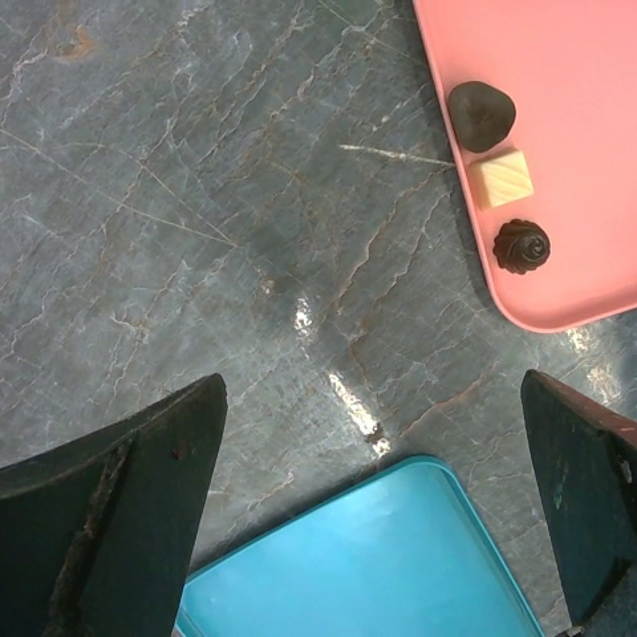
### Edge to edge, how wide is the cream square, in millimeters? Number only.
29

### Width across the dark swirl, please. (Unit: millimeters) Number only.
28

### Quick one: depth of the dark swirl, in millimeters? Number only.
267

